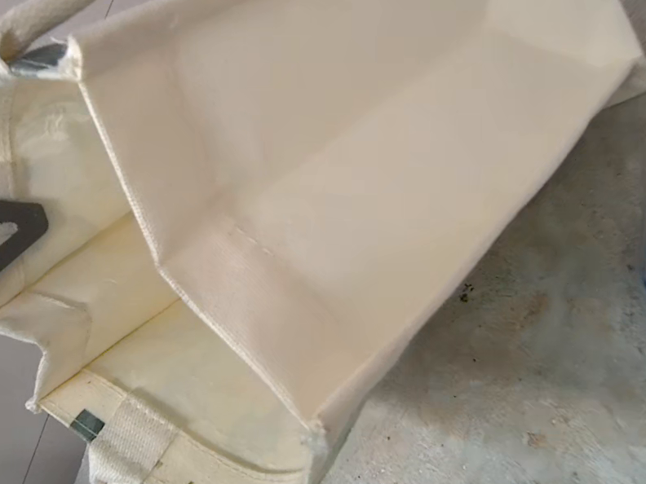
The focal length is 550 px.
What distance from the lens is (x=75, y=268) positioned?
324mm

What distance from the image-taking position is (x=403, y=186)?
19.0cm

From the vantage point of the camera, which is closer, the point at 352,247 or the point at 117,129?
the point at 117,129

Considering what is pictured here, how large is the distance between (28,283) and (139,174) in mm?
220

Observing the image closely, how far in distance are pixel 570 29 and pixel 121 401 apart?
0.911 feet

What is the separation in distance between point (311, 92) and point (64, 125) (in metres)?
0.17

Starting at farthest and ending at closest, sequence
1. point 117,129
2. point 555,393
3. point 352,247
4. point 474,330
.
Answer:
1. point 474,330
2. point 555,393
3. point 352,247
4. point 117,129

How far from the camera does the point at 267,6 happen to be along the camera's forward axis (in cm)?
16.4

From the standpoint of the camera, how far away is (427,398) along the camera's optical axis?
334 mm

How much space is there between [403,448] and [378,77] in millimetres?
217

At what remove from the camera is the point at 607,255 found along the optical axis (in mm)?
282

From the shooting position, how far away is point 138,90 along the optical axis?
0.456ft

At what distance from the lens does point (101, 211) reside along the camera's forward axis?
0.32 m

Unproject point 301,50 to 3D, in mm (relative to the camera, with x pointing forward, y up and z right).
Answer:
(175, 58, -8)

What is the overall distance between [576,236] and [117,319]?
0.860 feet

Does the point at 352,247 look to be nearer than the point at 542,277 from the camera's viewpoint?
Yes

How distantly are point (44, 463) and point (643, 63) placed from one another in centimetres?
79.6

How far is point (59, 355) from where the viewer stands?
306mm

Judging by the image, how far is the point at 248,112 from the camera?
16.4cm

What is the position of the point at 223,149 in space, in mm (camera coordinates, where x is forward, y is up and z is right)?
(160, 26, -30)

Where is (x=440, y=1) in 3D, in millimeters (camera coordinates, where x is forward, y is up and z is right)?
(224, 92, 47)

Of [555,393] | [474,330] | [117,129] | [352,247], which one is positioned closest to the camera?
[117,129]
